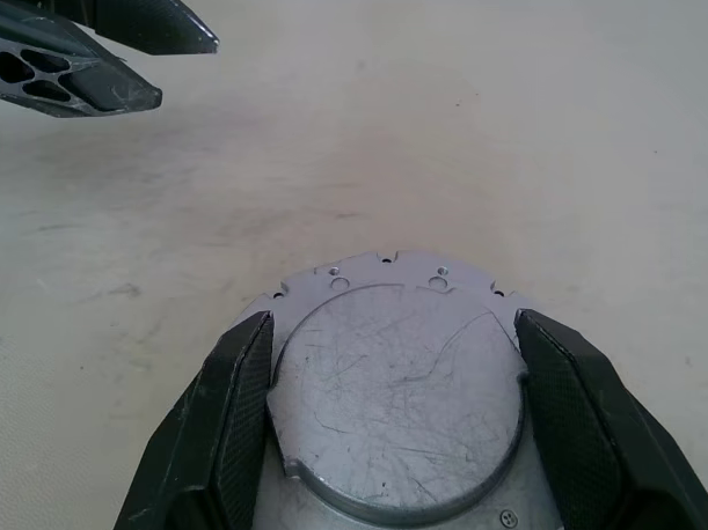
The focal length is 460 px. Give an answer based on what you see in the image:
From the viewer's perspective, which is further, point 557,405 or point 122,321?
point 122,321

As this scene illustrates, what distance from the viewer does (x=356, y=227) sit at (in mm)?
180

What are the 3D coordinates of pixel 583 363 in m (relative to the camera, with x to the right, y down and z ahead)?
(0.039, 0.017, 0.079)

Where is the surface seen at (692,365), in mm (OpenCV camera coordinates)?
(101, 30, 137)

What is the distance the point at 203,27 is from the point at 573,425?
194 millimetres

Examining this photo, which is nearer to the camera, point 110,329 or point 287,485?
point 287,485

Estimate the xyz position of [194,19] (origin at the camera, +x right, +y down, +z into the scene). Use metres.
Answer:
(-0.066, -0.101, 0.184)

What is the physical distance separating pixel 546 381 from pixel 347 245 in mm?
99

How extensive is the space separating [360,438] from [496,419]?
26mm

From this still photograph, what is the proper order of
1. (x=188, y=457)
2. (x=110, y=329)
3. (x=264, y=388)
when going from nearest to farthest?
(x=188, y=457) < (x=264, y=388) < (x=110, y=329)

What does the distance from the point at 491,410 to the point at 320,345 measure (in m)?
0.037

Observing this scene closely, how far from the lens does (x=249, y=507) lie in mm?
78

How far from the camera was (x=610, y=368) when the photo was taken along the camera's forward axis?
0.078 m

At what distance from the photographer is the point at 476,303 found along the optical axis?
4.18 inches

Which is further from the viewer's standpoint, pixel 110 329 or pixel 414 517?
pixel 110 329

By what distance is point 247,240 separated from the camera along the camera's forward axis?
17.4 cm

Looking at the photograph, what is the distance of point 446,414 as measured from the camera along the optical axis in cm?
8.8

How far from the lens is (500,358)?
0.319 ft

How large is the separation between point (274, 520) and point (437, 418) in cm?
3.5

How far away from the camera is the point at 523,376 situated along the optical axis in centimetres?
9.5

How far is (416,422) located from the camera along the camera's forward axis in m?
0.087

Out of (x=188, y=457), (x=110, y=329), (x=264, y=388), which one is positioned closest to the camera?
(x=188, y=457)
